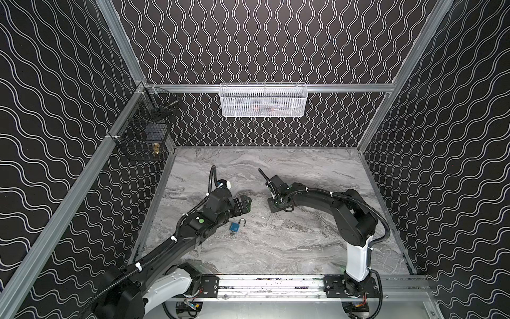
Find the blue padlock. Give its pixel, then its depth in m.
(234, 227), 0.902 m
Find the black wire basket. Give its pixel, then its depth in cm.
(142, 135), 94.5 cm
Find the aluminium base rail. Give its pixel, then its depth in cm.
(215, 288), 75.1 cm
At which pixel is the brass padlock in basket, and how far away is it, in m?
(156, 146), 0.826 m
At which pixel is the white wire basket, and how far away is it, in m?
(287, 102), 0.958 m
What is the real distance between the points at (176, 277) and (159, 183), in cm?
64.7
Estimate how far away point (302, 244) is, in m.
0.863
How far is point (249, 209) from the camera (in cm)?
72.7
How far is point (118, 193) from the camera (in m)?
0.795
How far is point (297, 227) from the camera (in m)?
0.914
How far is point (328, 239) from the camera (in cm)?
87.6
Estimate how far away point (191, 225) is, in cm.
56.8
